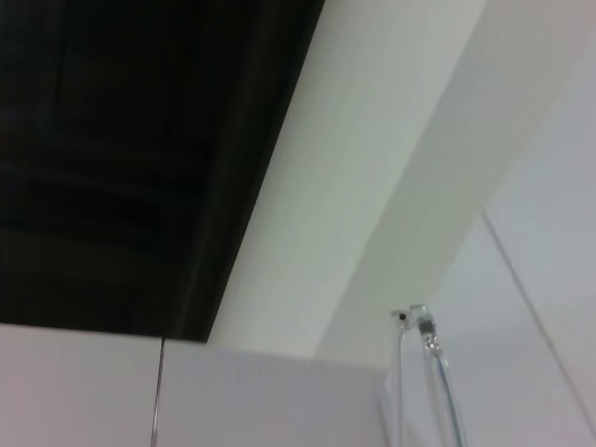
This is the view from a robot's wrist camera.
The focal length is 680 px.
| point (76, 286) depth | 123.2 inches |
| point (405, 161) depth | 45.9 inches |
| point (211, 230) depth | 103.5 inches |
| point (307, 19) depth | 79.9 inches |
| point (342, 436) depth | 37.3 inches |
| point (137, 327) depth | 130.3 inches |
